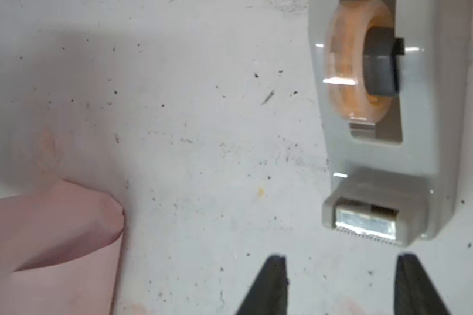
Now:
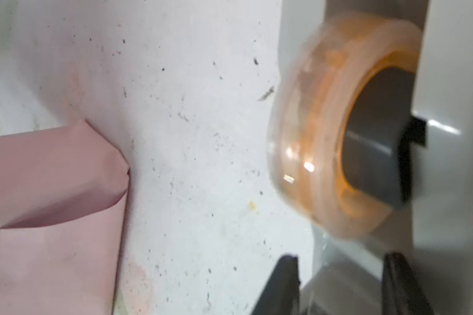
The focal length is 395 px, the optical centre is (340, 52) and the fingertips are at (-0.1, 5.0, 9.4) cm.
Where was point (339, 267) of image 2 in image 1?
[353, 176]
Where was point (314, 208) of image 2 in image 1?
[357, 106]
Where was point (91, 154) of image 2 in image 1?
[84, 201]
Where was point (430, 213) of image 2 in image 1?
[410, 98]
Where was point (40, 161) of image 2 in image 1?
[31, 216]
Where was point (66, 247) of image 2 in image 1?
[72, 288]
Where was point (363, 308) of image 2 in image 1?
[374, 192]
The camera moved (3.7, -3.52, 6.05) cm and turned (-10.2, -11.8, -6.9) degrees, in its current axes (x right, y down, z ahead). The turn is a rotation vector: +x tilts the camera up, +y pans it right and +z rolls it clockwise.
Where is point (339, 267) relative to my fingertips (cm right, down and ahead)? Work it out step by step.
Match in image 1: (353, 176)
Lens distortion: small
With the camera's turn undone = (353, 176) rotated by (10.2, 11.8, 6.9) degrees = (423, 110)
Shift in y = 110 - 267 = -157 px
Pixels from centre = 110 - 52 = 58 px
Depth = (focal length · move down - pixels from centre · move ahead) / shift = (395 · (-3.52) - 58 · 6.05) / (-157) = (-1390.4 - 350.9) / (-157) = -1741.3 / (-157) = 11.1 cm
Right of the camera ≈ 0.0 cm
Down from the camera ≈ 5.7 cm
From the fingertips = (right, down, depth) - fingertips = (0.0, 5.7, 11.1) - (-0.1, 5.0, 9.4) = (0.1, 0.7, 1.7) cm
Between the fingers? maybe
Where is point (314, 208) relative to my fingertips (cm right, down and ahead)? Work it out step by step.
Match in image 1: (357, 106)
Lens distortion: small
With the camera's turn undone = (357, 106) rotated by (10.2, 11.8, 6.9) degrees = (437, 42)
Shift in y = 42 - 208 = -166 px
Pixels from centre = 42 - 52 = -10 px
Depth = (focal length · move down - pixels from centre · move ahead) / shift = (395 · (-3.52) - (-10) · 6.05) / (-166) = (-1390.4 - (-60.5)) / (-166) = -1329.9 / (-166) = 8.0 cm
Right of the camera ≈ -0.5 cm
Down from the camera ≈ 3.0 cm
From the fingertips = (right, down, depth) - fingertips = (-0.5, 3.0, 8.0) - (-0.1, 5.0, 9.4) = (-0.4, -2.0, -1.4) cm
Between the fingers? no
